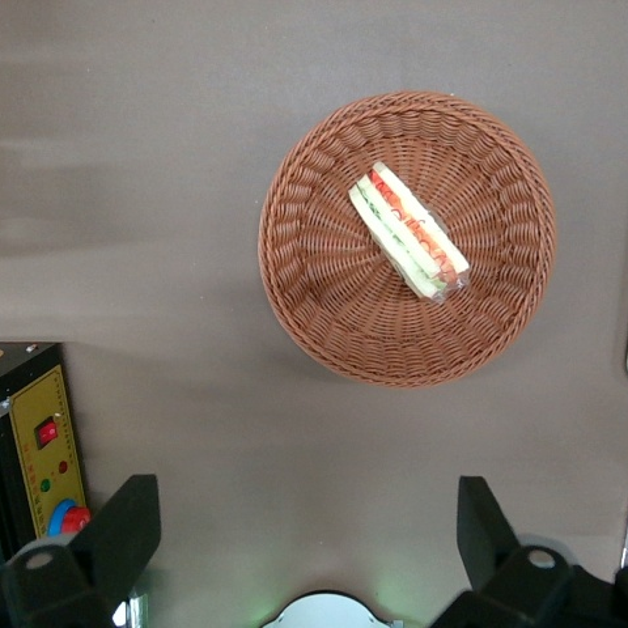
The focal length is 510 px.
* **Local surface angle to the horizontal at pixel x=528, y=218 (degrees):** 64
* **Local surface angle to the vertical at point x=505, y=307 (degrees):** 30
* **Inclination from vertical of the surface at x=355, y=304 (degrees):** 88
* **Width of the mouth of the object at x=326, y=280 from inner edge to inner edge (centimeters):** 27
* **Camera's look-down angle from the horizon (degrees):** 74
